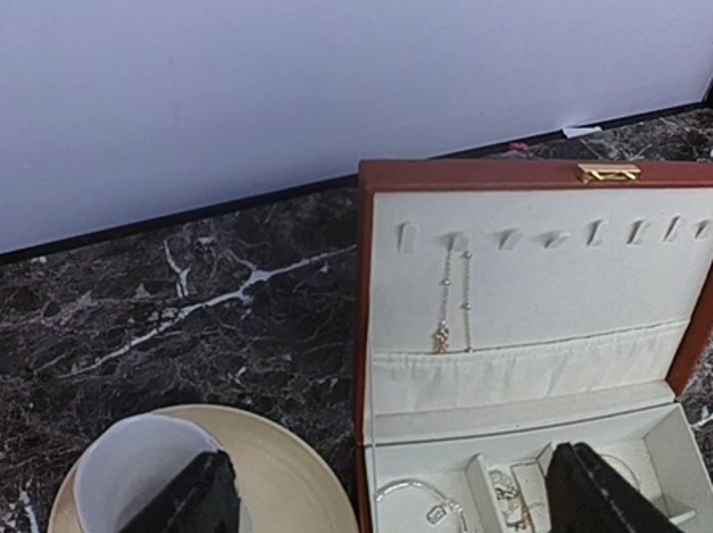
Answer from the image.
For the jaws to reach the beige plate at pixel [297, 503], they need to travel 2.3 inches left, 8.7 inches down and 5.4 inches forward.
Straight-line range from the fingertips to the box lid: 8.7 inches.
